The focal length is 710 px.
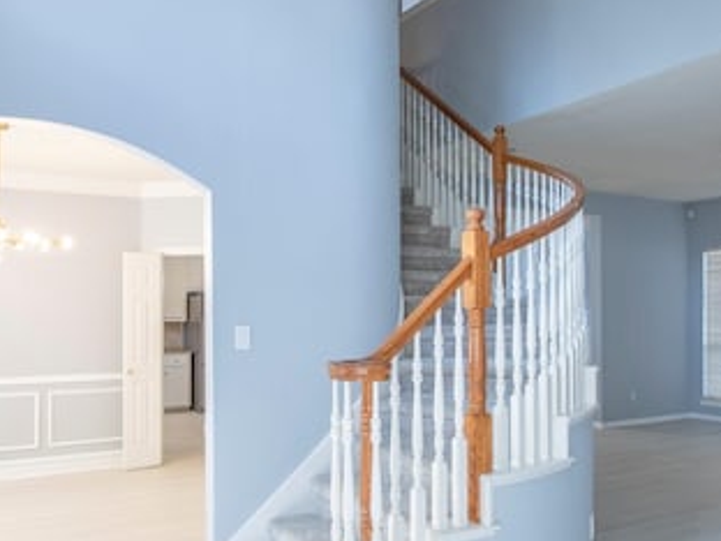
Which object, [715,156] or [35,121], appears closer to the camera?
[35,121]

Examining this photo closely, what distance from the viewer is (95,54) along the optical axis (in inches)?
129

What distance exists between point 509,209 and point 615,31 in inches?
50.1

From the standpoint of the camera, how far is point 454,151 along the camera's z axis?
17.0 feet

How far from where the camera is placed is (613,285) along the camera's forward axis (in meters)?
8.58

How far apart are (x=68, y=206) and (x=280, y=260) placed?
353 cm

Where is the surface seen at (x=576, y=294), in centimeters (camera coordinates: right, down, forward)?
(102, 12, 342)

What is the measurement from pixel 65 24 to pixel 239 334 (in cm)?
162

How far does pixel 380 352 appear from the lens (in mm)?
2467

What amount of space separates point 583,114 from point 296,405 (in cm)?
308

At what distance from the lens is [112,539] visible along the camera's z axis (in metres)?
4.28

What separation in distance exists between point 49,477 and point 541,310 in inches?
189

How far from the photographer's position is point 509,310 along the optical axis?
14.5ft

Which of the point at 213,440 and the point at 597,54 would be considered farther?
the point at 597,54

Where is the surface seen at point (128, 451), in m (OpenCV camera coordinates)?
(-2.15, 1.68, 6.36)

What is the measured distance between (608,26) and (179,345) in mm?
8304

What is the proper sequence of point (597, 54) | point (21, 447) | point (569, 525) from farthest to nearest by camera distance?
point (21, 447)
point (597, 54)
point (569, 525)

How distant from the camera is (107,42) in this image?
3.31m

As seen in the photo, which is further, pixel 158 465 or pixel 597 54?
pixel 158 465

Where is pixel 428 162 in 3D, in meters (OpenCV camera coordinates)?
(0.49, -0.78, 5.32)

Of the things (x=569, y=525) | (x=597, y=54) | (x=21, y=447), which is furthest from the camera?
(x=21, y=447)

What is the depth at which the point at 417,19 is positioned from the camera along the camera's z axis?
672 cm

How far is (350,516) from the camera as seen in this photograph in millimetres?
2432
